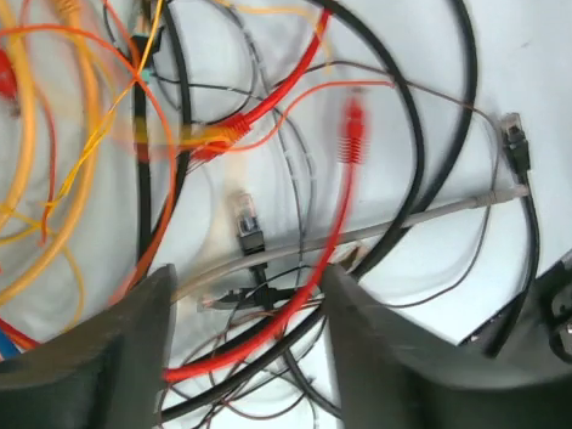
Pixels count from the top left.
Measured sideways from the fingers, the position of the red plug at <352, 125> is 6 cm to the right.
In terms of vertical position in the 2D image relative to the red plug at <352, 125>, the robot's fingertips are further down.
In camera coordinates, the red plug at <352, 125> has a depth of 27 cm.
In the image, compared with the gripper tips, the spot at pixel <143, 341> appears lower.
